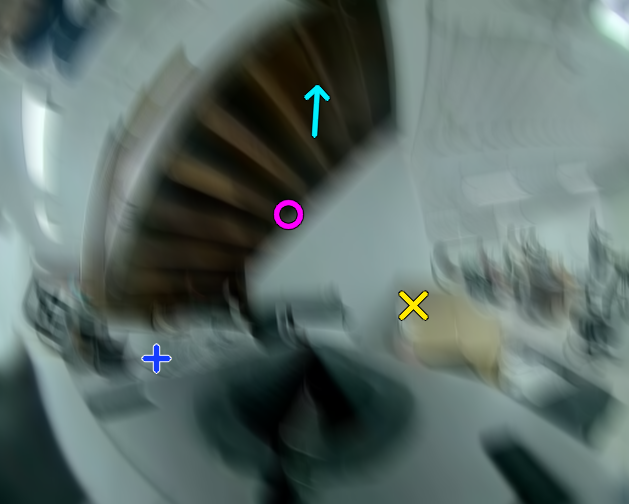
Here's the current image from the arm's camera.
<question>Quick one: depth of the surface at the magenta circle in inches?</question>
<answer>64.5</answer>
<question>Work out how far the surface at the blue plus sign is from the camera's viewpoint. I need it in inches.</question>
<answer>15.5</answer>
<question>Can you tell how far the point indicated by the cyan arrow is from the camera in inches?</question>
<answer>30.5</answer>
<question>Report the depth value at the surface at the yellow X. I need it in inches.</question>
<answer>33.8</answer>
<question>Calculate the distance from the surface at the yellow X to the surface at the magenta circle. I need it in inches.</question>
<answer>49.1</answer>
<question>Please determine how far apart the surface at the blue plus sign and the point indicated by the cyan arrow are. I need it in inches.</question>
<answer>52.9</answer>
